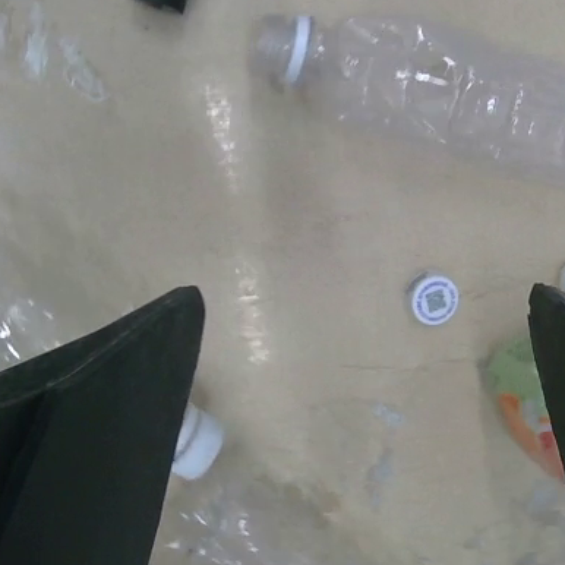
the bottle located at (406,78) distance along gripper axis (cm) ... 18.5
the bottle located at (406,78) left/right from fingers (cm; count right as positive) ... 2.1
the white round plastic screw cap located at (432,293) from gripper fingertips (cm) ... 18.5
